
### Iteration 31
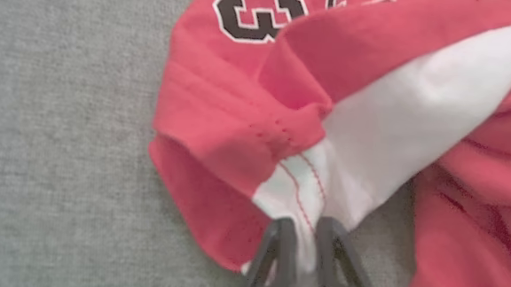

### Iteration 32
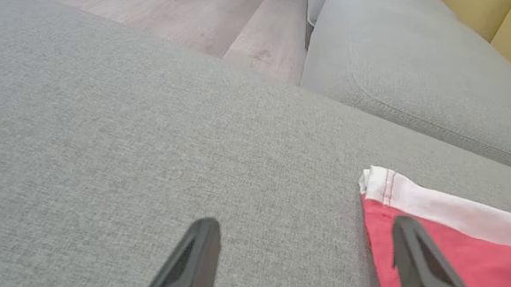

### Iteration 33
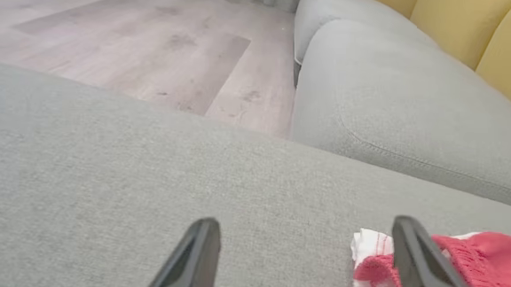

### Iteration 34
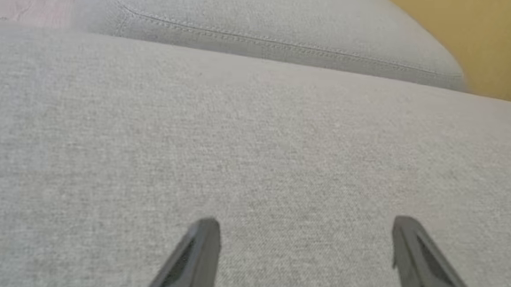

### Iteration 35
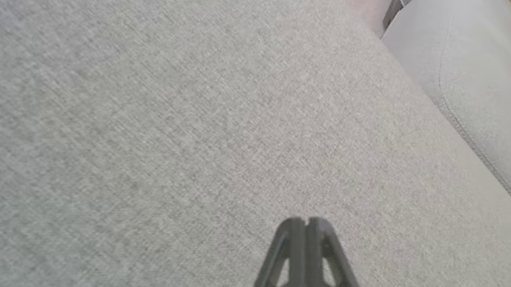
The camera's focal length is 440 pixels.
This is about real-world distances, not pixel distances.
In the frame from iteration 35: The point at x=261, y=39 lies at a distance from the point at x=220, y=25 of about 1.0 inches.
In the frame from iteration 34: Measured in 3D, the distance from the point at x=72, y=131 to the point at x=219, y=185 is 2.7 inches.
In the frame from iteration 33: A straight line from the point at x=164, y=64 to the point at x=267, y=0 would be 85.5 inches long.
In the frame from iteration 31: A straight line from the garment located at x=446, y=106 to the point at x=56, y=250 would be 3.9 inches long.
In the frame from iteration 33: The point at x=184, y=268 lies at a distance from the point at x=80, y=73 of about 55.7 inches.
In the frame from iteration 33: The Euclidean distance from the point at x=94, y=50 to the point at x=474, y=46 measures 54.5 inches.
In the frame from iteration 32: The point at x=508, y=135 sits 24.7 inches from the camera.
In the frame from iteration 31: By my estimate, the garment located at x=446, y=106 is 4.3 inches from the camera.
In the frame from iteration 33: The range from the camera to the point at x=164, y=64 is 65.7 inches.
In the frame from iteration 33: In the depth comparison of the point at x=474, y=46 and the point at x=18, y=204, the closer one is the point at x=18, y=204.
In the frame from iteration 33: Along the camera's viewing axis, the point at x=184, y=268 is 3.4 inches out.
